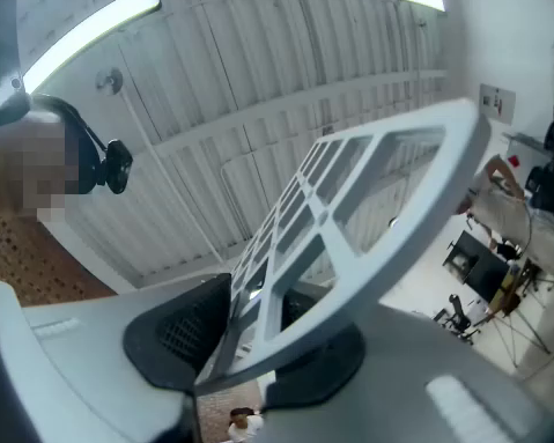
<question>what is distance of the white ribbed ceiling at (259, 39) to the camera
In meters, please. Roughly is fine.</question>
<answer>0.95 m or so.</answer>
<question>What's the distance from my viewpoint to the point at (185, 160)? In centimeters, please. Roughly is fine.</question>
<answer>Maybe 133 cm.</answer>
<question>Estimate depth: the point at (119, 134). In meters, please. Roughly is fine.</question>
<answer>Looks like 0.98 m.</answer>
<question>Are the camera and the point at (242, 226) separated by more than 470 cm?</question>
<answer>no</answer>
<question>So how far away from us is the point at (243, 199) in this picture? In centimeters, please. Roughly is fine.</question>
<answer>Around 179 cm.</answer>
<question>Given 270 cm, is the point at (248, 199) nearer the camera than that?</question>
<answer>yes</answer>
